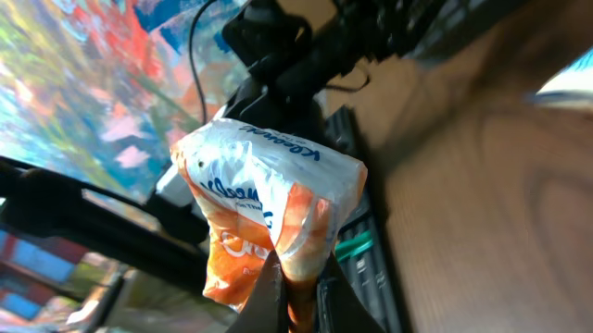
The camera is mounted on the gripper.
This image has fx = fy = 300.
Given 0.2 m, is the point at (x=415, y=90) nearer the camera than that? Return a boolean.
false
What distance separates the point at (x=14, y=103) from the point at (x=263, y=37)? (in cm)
121.9 cm
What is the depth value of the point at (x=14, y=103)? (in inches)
41.7 in
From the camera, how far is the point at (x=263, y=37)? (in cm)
31.6 cm
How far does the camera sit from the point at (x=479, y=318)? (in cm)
24.7 cm
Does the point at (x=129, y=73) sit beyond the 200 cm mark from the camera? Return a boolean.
false
